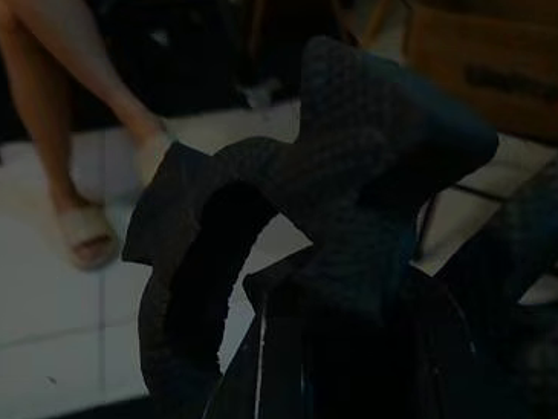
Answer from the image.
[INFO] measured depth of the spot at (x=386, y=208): 9 cm.
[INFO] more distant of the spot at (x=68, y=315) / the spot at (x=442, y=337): The spot at (x=68, y=315).
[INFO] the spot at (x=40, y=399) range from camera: 102 cm.
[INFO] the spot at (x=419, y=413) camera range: 8 cm.
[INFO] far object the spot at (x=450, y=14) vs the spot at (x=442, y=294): The spot at (x=450, y=14).
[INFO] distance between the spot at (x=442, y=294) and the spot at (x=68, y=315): 116 cm.
